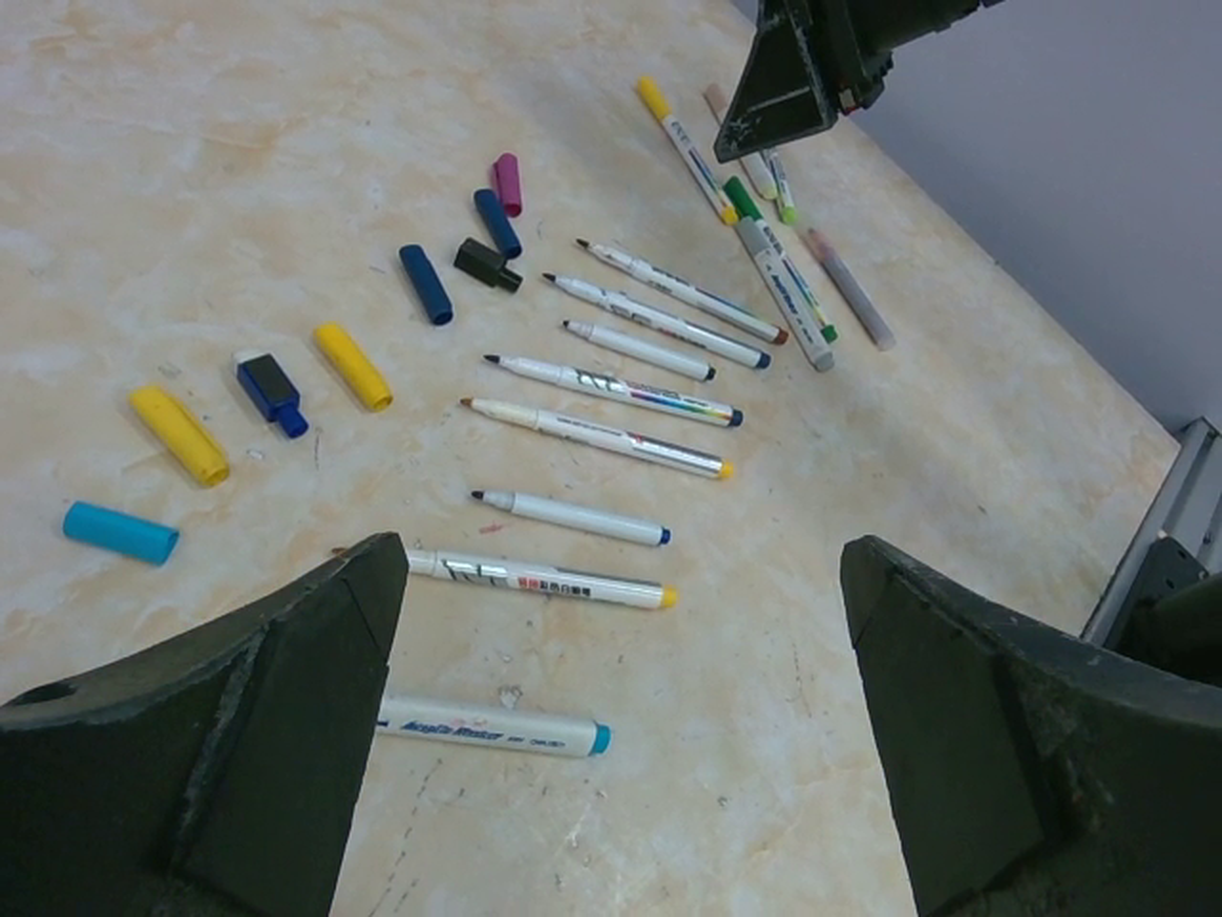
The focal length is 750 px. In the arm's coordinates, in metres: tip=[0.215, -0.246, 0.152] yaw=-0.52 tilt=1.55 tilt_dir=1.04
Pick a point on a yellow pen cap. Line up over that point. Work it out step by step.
Yellow pen cap: pixel (159, 409)
Going straight down, the gripper lands at: (467, 752)
Error right in the image ≈ -0.128 m
Error up in the image ≈ 0.096 m
Image right, in the arm's axes = (cos(yaw), sin(yaw)) = (cos(-0.52), sin(-0.52)) = (0.868, -0.497)
Image up, in the arm's axes = (-sin(yaw), cos(yaw)) = (0.497, 0.868)
Move = error right × image right + error up × image up = -0.128 × (0.868, -0.497) + 0.096 × (0.497, 0.868) = (-0.063, 0.147) m
Goal = tip + move = (0.215, -0.246) + (-0.063, 0.147) = (0.152, -0.099) m
Length of the move = √((-0.063)² + 0.147²) = 0.160 m
Lined up before the move (within 0.02 m)? 0.160 ≥ 0.02, so no
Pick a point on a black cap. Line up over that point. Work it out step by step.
Black cap: pixel (478, 258)
Going straight down, the gripper lands at: (467, 752)
Error right in the image ≈ -0.032 m
Error up in the image ≈ 0.226 m
Image right, in the arm's axes = (cos(yaw), sin(yaw)) = (cos(-0.52), sin(-0.52)) = (0.868, -0.497)
Image up, in the arm's axes = (-sin(yaw), cos(yaw)) = (0.497, 0.868)
Move = error right × image right + error up × image up = -0.032 × (0.868, -0.497) + 0.226 × (0.497, 0.868) = (0.085, 0.212) m
Goal = tip + move = (0.215, -0.246) + (0.085, 0.212) = (0.300, -0.034) m
Length of the move = √(0.085² + 0.212²) = 0.228 m
Lined up before the move (within 0.02 m)? 0.228 ≥ 0.02, so no
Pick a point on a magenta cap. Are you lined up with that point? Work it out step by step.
Magenta cap: pixel (506, 167)
Going straight down, the gripper lands at: (467, 752)
Error right in the image ≈ -0.028 m (as if seen from straight overhead; perspective puts the point's pixel right of the landing spot)
Error up in the image ≈ 0.310 m
Image right, in the arm's axes = (cos(yaw), sin(yaw)) = (cos(-0.52), sin(-0.52)) = (0.868, -0.497)
Image up, in the arm's axes = (-sin(yaw), cos(yaw)) = (0.497, 0.868)
Move = error right × image right + error up × image up = -0.028 × (0.868, -0.497) + 0.310 × (0.497, 0.868) = (0.130, 0.283) m
Goal = tip + move = (0.215, -0.246) + (0.130, 0.283) = (0.345, 0.037) m
Length of the move = √(0.130² + 0.283²) = 0.311 m
Lined up (within 0.02 m)? 0.311 ≥ 0.02, so no
